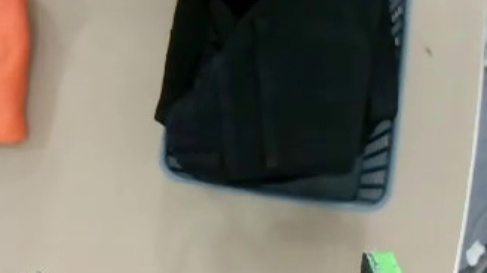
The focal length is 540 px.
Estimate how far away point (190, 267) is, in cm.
61.4
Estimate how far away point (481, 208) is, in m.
1.483
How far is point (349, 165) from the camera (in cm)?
46.6
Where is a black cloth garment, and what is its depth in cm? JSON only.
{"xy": [279, 80], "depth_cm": 44.9}
